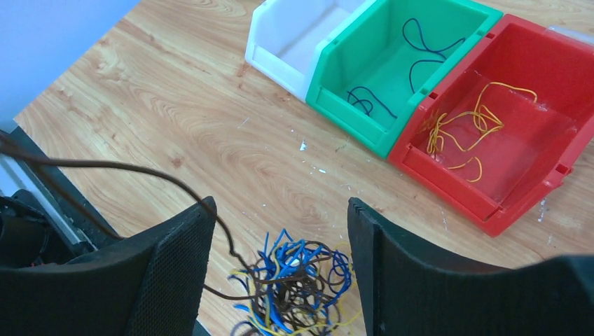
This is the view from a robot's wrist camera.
1. how far left or right do the fingers have to go to be in line with the white bin seen at (295, 27)
[centimetres]
0.7 centimeters right
2. which way to nudge the arm for the green bin seen at (380, 70), left or right
Right
3. Identify whether the red plastic bin seen at (525, 56) is left or right of the gripper in the image.
Right
